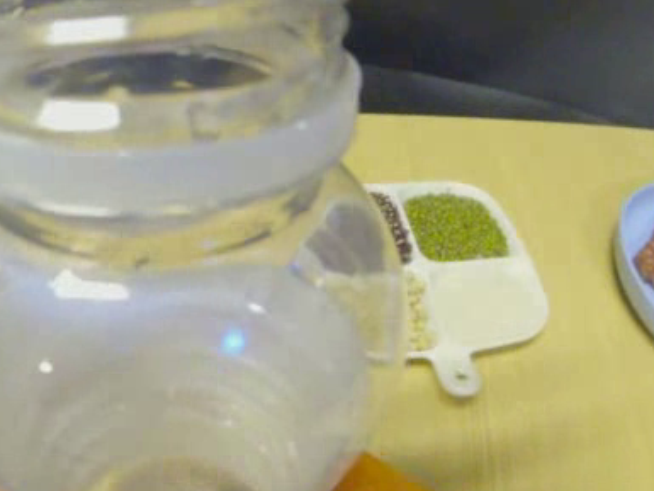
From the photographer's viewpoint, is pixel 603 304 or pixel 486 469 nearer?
pixel 486 469

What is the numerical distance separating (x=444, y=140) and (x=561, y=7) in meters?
0.270

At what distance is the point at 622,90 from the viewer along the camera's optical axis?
1.917ft

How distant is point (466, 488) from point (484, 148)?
30.2cm

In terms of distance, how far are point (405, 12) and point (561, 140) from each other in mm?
238

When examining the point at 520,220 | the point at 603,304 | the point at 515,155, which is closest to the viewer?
the point at 603,304

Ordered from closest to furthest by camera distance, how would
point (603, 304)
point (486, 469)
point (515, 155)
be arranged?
point (486, 469) → point (603, 304) → point (515, 155)

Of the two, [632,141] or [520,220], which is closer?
[520,220]

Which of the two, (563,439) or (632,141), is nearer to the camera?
(563,439)

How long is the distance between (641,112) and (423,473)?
0.574m

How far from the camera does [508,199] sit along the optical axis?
0.399 m

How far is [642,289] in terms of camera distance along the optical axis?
0.305 meters

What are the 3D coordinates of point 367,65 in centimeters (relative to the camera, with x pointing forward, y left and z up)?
(61.4, -5.6, 23.4)

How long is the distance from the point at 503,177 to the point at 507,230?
0.083 metres

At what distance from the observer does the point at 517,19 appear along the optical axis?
1.800 feet

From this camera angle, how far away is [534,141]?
0.458 meters

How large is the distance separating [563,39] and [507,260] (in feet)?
1.266

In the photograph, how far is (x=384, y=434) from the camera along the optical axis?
0.896ft

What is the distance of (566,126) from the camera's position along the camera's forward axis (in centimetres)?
48.4

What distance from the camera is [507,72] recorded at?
59.6cm

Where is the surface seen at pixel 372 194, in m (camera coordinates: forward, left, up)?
(0.366, -0.031, 0.038)

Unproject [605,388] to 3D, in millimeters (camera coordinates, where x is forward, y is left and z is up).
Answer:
(286, -167, -93)

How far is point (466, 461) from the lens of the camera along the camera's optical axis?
0.854ft
